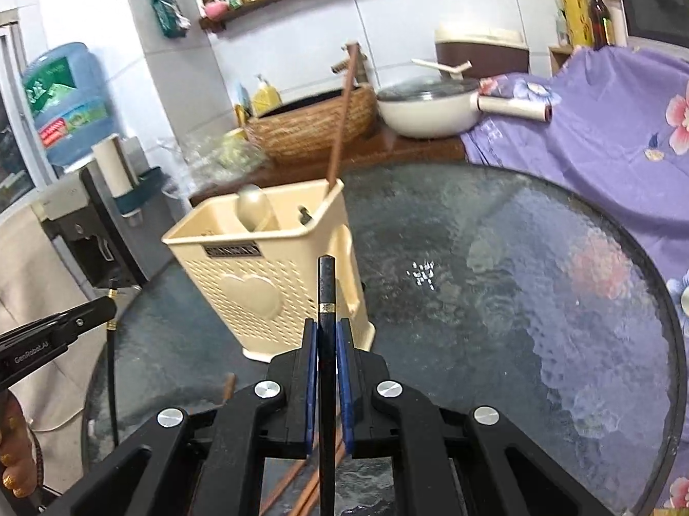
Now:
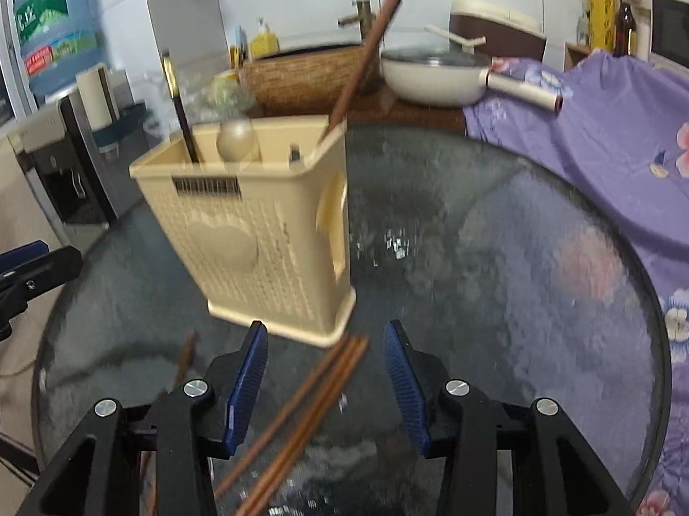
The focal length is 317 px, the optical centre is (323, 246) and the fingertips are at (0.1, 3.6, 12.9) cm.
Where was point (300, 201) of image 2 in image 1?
[312, 254]
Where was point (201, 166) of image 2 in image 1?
[225, 233]
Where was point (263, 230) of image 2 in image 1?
[283, 281]
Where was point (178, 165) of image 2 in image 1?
[203, 231]
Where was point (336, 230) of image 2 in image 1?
[346, 274]
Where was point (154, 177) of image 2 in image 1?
[184, 244]
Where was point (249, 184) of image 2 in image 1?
[267, 244]
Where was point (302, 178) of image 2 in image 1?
[311, 234]
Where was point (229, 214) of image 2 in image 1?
[254, 270]
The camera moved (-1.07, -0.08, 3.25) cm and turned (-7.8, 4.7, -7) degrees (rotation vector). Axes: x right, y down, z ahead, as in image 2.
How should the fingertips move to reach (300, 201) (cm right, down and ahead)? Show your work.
Match in image 1: (312, 254)
Lens distortion: too large to triangulate
Depth ≈ 15.7 cm
Right of the camera = (x − centre x) × depth ÷ focal length = (300 − 323) × 15.7 ÷ 317 = -1.1 cm
Down from the camera = (y − centre y) × depth ÷ focal length = (201 − 246) × 15.7 ÷ 317 = -2.2 cm
Offset = (right, down, depth) − fingertips = (-1.1, -2.2, 15.7) − (0.1, 3.6, 12.9) = (-1.2, -5.8, 2.8) cm
Between the fingers? no
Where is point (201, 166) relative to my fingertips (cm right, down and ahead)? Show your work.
Match in image 1: (225, 233)
Lens distortion: small
Without the rotation = (225, 233) rotated by (7.8, -4.7, 7) degrees = (199, 174)
Shift in y = 174 − 166 = 8 px, too small to triangulate
Depth ≈ 16.4 cm
Right of the camera ≈ -6.8 cm
Down from the camera ≈ -4.4 cm
Offset = (right, down, depth) − fingertips = (-6.8, -4.4, 16.4) − (0.1, 3.6, 12.9) = (-6.9, -8.0, 3.5) cm
Between the fingers? no
